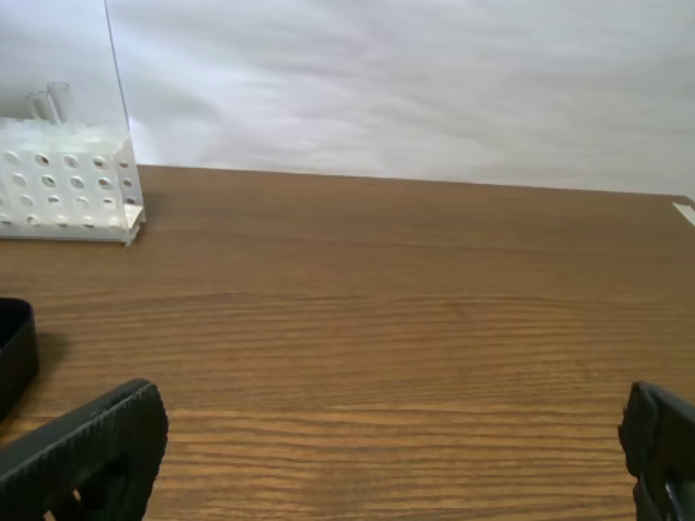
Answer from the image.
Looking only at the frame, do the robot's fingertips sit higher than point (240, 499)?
Yes.
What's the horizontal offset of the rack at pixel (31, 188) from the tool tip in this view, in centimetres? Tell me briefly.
Roughly 30.8cm left for the rack at pixel (31, 188).
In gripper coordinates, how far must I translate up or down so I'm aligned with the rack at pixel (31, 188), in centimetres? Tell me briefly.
Move the gripper 5.7cm down.
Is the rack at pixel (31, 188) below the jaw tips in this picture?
No.
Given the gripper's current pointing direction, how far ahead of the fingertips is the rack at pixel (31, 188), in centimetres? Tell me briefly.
I'd say 29.9cm.
